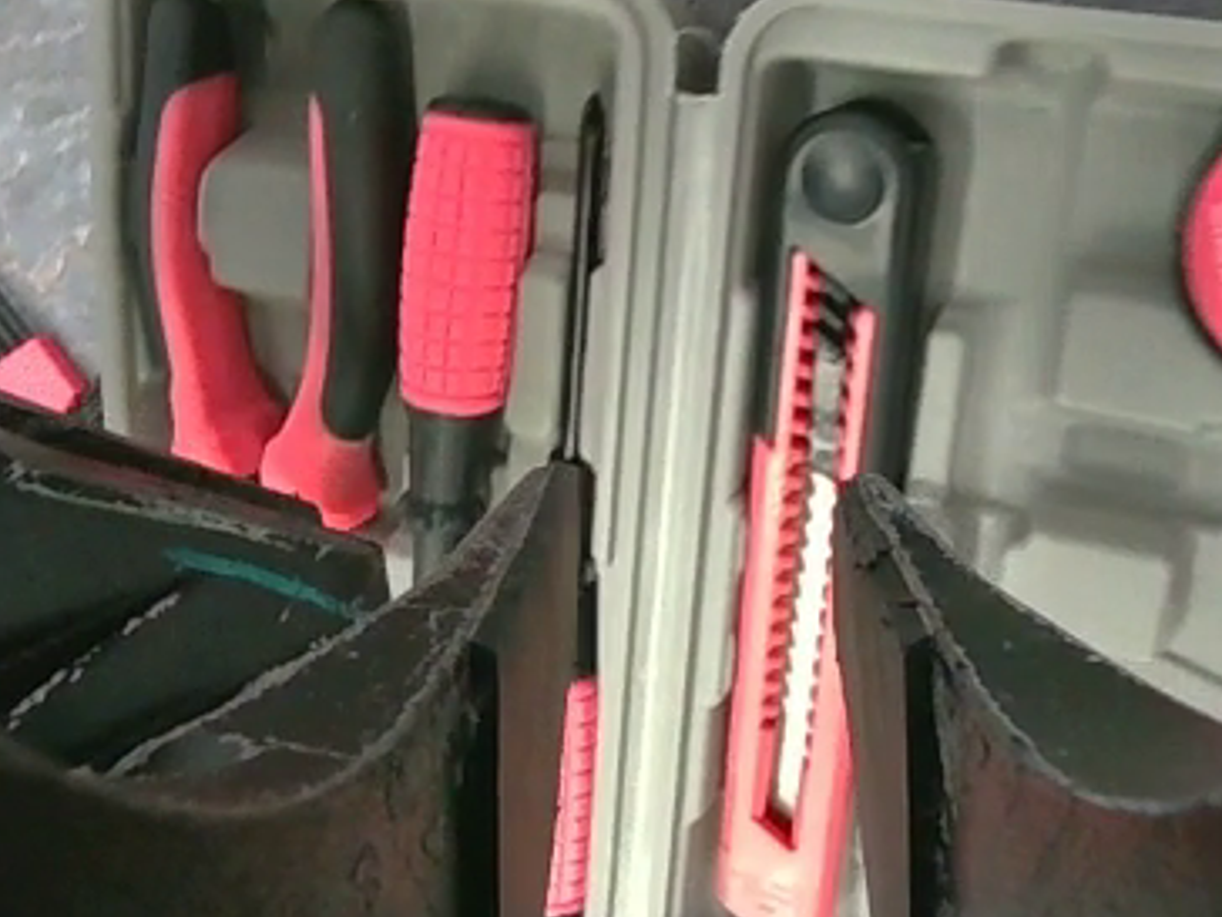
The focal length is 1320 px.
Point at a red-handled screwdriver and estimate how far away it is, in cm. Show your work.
Pixel: (475, 169)
Opposite edges: (400, 333), (510, 345)
Size in the image = sqrt((510 - 400)^2 + (345 - 333)^2) = 111 px
Actual size ≈ 2.0 cm
Distance = focal length * actual size / size in the image = 1320 * 2.0 / 111 = 23.8 cm
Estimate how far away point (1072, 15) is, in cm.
18.6
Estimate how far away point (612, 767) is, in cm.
24.7
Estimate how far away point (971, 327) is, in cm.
21.7
